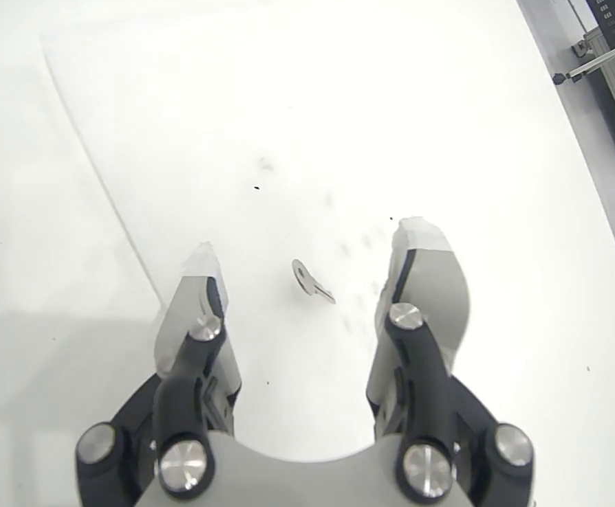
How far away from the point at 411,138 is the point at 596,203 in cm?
28.5

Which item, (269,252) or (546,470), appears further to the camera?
(546,470)

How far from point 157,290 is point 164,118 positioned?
0.086m

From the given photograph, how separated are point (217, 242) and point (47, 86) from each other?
10.7 centimetres

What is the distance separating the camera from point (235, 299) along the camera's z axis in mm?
159

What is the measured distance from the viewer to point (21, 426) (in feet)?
0.388

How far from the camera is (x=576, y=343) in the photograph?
0.973ft

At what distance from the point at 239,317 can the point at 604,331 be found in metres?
0.374

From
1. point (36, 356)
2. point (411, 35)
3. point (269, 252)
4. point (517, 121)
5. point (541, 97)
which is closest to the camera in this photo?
point (36, 356)

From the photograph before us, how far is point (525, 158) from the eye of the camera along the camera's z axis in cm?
30.6

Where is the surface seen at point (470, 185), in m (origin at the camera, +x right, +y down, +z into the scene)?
(0.130, -0.054, 0.260)

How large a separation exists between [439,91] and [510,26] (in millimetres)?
186

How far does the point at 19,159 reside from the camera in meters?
0.130

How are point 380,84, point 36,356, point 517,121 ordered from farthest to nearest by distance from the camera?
point 517,121
point 380,84
point 36,356

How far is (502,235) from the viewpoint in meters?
0.269

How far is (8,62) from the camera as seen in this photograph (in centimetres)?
13.2

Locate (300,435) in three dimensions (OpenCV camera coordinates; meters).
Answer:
(-0.002, 0.091, 0.164)

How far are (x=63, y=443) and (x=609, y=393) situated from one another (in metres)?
0.441

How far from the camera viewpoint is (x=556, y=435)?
26.2 cm

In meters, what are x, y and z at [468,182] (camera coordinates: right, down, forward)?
(0.128, -0.056, 0.258)

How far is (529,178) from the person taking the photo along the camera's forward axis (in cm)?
30.4

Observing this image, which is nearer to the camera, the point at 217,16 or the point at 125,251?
the point at 125,251

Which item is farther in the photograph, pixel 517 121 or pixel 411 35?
pixel 517 121
